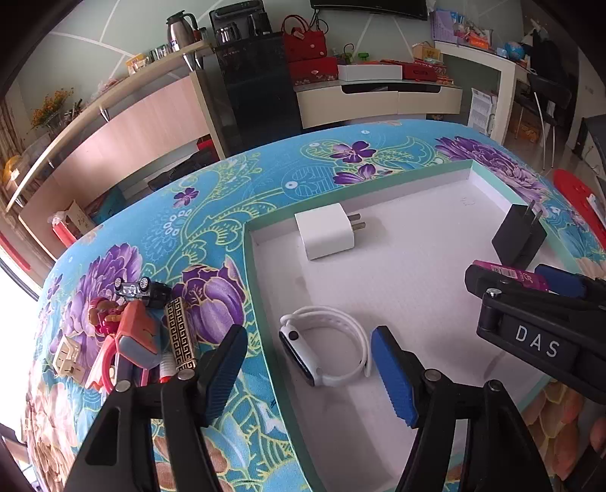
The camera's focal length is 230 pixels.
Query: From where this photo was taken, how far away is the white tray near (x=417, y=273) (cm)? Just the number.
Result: 17.5
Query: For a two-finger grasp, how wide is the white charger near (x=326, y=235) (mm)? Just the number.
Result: 43
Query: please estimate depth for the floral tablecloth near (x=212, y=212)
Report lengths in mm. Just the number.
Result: 261
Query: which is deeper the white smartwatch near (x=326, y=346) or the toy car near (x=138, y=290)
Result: toy car
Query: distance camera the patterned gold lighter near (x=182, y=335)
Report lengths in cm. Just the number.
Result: 16.3
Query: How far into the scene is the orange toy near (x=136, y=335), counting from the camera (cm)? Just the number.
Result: 12.8
